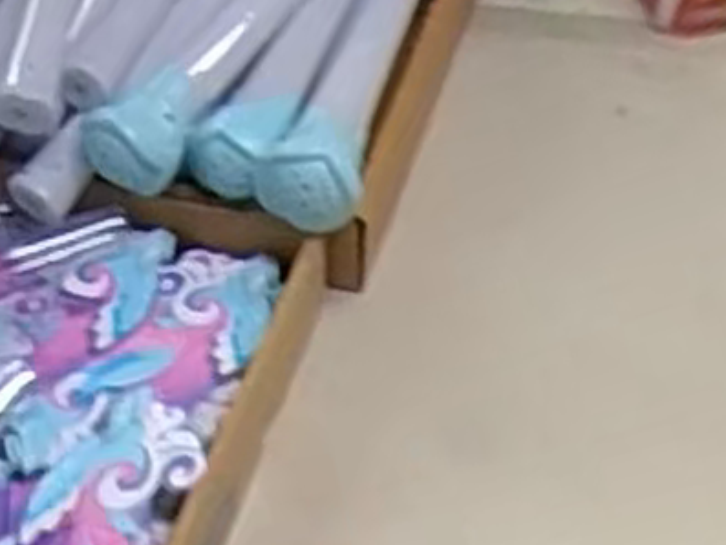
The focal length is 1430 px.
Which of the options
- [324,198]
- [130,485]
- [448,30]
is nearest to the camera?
[130,485]

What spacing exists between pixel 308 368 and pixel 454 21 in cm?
27.3

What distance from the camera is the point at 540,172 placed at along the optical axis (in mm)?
859

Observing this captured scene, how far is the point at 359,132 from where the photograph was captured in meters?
0.76

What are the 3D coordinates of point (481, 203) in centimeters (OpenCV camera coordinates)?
(6.9, -4.1, 85.4)

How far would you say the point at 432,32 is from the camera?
887 mm

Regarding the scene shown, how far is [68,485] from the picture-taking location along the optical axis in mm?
649

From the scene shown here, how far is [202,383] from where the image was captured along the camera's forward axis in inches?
27.75

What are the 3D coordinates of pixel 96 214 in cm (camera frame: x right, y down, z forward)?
(-14.3, -3.0, 75.9)

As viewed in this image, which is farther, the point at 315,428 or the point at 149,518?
the point at 315,428

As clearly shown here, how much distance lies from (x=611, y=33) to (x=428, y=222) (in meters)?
0.20

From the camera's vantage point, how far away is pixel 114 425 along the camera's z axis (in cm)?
67.6

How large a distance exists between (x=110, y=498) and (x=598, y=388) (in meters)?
0.26

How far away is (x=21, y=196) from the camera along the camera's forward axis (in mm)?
757

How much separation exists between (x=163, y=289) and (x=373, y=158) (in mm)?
133

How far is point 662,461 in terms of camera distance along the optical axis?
0.71 metres

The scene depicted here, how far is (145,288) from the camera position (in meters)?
0.74

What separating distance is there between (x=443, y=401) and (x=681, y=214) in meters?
0.18

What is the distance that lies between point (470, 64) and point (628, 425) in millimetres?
291

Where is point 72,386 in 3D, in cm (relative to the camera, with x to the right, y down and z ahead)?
(-14.2, 5.6, 69.7)

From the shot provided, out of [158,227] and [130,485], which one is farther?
[158,227]

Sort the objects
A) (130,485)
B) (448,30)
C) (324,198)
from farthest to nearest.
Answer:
(448,30), (324,198), (130,485)

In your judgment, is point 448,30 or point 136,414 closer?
point 136,414
